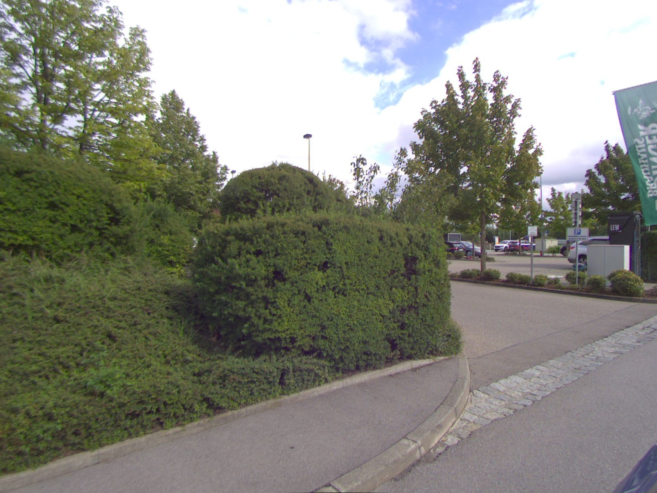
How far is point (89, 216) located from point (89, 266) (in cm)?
49

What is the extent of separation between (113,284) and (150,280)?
0.31 m

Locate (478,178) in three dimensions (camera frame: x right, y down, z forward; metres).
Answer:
(4.91, -2.12, 13.16)

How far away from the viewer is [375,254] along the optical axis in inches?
157

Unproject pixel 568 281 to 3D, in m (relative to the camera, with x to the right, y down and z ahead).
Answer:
(8.83, 1.22, 14.75)

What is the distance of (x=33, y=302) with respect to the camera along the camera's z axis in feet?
10.3

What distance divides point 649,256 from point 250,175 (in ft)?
47.4

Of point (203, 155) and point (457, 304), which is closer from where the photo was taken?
point (457, 304)

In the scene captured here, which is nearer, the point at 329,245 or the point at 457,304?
the point at 329,245

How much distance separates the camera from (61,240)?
408cm

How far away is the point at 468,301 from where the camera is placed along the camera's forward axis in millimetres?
9837

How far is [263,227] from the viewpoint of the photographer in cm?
346

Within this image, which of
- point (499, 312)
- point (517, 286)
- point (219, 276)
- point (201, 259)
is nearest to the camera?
point (219, 276)

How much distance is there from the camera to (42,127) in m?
11.3

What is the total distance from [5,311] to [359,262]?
277cm

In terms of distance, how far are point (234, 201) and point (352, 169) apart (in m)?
2.08

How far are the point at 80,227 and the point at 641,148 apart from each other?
1560cm

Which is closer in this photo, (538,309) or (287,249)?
(287,249)

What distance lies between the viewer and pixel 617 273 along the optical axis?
37.1 feet

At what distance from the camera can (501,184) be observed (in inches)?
550

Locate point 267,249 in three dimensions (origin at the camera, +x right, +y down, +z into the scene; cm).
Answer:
(-51, 3, 346)

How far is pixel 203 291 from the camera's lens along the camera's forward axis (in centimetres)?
362

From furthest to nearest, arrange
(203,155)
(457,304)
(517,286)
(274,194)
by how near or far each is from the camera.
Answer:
(203,155), (517,286), (457,304), (274,194)
